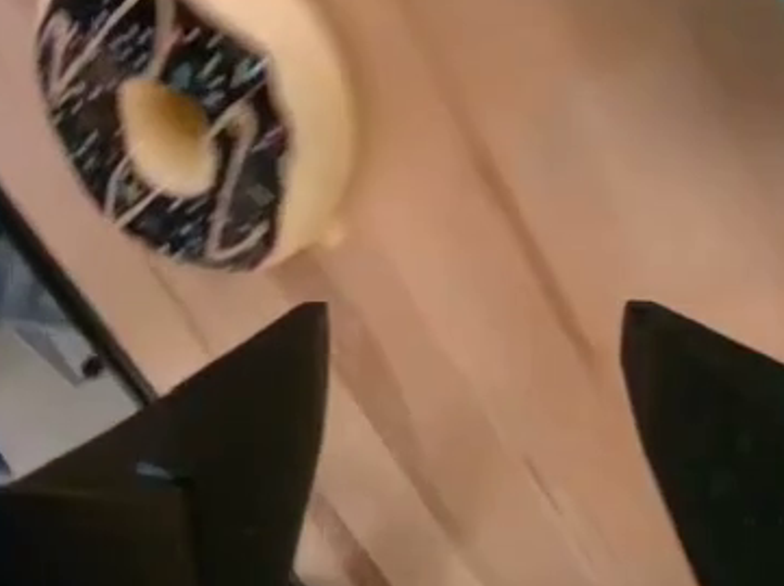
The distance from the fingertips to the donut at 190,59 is 8.2 centimetres.
